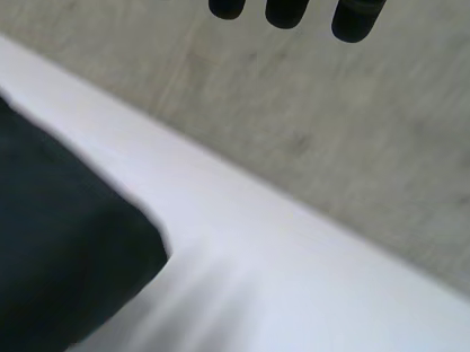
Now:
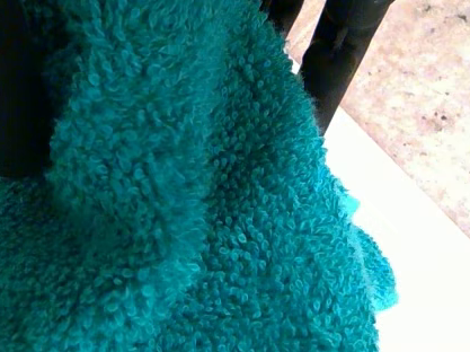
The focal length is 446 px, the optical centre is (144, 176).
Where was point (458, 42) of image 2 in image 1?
[287, 75]
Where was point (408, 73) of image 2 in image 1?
[260, 111]
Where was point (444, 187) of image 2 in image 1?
[326, 200]
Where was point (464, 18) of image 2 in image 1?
[284, 55]
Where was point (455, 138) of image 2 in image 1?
[318, 155]
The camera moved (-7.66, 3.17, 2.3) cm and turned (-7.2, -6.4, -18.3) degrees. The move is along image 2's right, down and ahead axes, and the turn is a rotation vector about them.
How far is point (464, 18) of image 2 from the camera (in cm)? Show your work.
Same point in image 1: (284, 55)
Lens distortion: too large to triangulate
Depth by eye ≈ 51.9 cm
